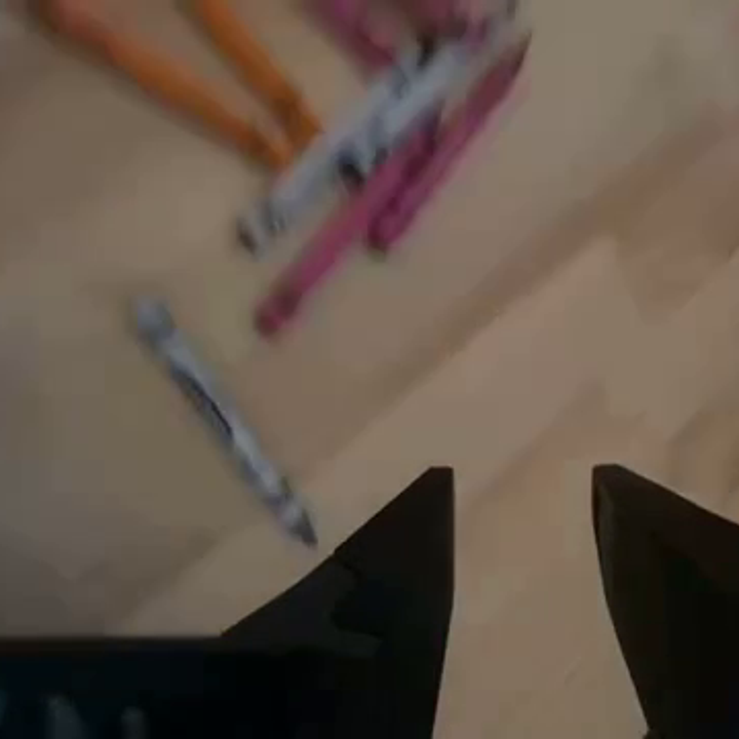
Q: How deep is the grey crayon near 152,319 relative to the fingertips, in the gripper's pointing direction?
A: Around 85 mm to go.
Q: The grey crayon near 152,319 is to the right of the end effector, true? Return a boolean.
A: False
